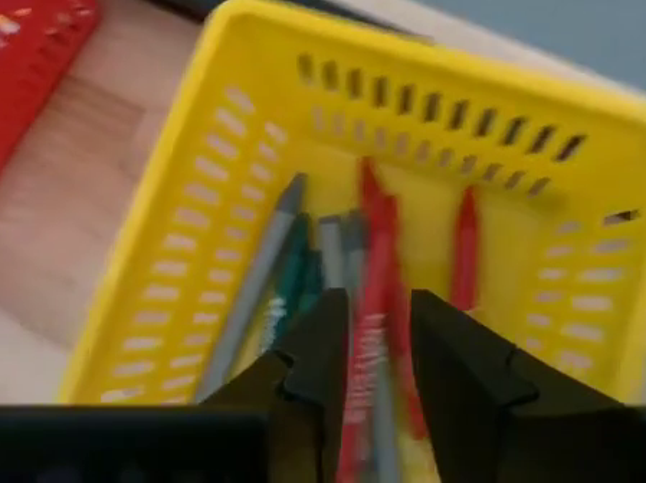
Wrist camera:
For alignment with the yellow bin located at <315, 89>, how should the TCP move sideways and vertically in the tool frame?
left: 1.7 centimetres, up: 4.5 centimetres
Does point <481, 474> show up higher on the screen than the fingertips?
no
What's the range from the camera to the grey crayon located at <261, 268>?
15.4 centimetres
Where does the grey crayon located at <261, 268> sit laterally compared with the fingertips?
left: 3.6 centimetres
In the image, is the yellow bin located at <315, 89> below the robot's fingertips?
no
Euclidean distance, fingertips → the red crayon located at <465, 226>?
5.2 centimetres
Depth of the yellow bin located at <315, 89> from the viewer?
13.5 centimetres
